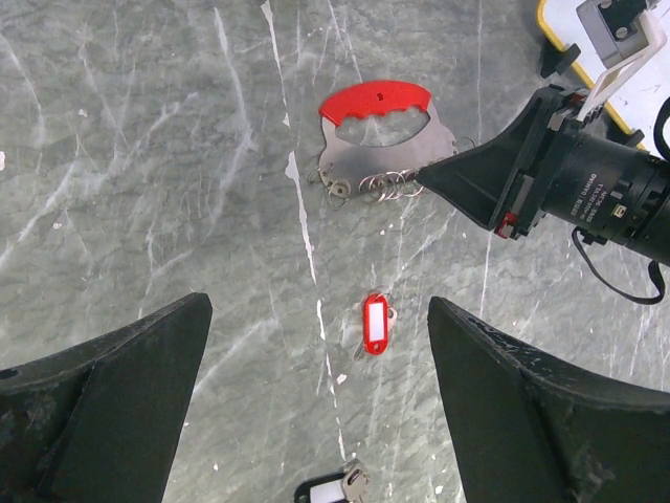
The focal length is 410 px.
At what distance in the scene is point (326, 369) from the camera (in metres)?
0.309

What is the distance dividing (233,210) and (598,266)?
44.0 centimetres

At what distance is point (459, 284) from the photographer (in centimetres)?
38.0

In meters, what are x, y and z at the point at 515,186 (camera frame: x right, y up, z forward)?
(0.123, 0.046, 0.276)

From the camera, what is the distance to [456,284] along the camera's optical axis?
0.378 m

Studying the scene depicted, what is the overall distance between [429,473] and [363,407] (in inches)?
3.65

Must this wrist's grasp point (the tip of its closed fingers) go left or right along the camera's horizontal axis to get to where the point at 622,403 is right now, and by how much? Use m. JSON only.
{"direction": "right", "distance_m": 0.038}

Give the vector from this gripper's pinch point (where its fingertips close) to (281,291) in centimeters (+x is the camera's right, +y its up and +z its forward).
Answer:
(-3.9, -0.8, 14.8)

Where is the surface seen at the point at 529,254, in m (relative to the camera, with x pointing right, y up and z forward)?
(0.206, 0.000, 0.430)

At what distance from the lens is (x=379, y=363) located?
332 mm

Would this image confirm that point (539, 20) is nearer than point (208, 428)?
No

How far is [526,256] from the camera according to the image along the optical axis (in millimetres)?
427

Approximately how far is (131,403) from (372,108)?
1.004ft

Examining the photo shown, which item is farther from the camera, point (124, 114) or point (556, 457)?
point (124, 114)

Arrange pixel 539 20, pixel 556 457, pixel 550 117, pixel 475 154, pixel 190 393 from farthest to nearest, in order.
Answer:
pixel 539 20, pixel 475 154, pixel 550 117, pixel 190 393, pixel 556 457

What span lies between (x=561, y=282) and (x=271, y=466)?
360 millimetres

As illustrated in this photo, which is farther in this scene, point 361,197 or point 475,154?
point 361,197

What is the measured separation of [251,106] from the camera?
296mm

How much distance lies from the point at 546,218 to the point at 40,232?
1.500 feet

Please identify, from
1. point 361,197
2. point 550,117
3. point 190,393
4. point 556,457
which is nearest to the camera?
point 556,457

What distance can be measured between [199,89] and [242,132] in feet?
0.129

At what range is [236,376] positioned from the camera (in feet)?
0.910

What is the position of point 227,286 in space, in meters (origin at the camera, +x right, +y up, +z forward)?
(-0.072, -0.022, 0.279)

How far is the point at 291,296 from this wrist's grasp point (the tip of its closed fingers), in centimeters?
15.5

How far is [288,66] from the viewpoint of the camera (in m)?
0.312

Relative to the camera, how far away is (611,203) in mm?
245

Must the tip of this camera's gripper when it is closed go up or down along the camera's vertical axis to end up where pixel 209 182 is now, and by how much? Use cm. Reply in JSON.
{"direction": "up", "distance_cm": 6.7}
